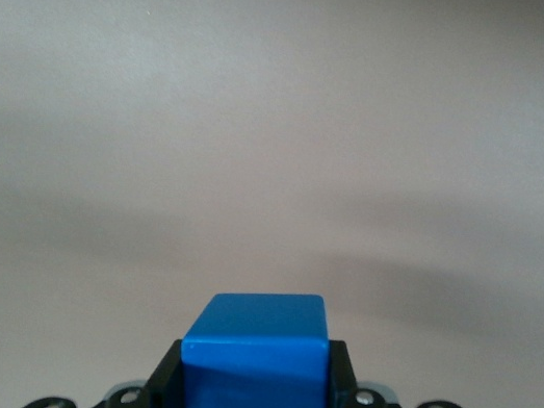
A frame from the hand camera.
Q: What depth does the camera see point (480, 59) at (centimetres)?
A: ~34.5 cm
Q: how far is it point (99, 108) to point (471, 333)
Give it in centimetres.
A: ~42.5 cm
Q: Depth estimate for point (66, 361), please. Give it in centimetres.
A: ~44.5 cm
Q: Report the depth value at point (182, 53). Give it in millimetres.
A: ~372 mm
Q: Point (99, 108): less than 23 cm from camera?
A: no
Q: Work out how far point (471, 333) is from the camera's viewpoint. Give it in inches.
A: ~15.3 in
